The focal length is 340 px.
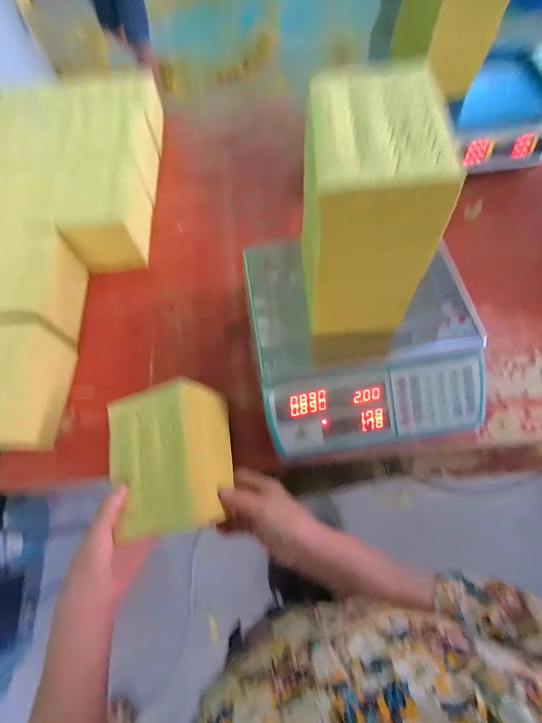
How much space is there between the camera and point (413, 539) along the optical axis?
3.871 feet

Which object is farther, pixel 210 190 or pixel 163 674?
pixel 163 674

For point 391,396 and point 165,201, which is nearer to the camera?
point 391,396

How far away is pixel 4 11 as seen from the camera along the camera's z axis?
1.701 metres

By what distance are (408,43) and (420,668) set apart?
87.1 cm

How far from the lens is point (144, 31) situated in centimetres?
183.6

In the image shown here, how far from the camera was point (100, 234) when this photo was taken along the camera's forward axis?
0.612 meters

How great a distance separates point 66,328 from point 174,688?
3.704 ft

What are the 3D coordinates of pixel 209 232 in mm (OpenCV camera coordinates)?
(-125, -262, 698)

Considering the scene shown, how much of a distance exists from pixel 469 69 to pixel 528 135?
0.531 feet

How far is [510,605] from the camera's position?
0.328 metres

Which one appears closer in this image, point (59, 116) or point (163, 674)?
point (59, 116)

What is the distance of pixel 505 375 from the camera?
0.520m

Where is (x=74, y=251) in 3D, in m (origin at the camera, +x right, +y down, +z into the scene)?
(-0.349, -0.195, 0.612)

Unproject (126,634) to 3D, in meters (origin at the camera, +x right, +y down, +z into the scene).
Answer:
(-0.445, 0.838, 1.060)

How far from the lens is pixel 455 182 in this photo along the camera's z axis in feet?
0.919

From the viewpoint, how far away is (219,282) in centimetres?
64.4

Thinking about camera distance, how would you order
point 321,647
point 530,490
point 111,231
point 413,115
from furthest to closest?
1. point 530,490
2. point 111,231
3. point 413,115
4. point 321,647

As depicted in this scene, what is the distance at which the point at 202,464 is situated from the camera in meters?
0.402

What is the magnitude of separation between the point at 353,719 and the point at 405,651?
0.220 ft

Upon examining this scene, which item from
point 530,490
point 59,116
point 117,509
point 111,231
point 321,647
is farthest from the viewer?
point 530,490

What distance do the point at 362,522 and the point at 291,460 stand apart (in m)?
0.907

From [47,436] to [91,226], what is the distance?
1.177ft
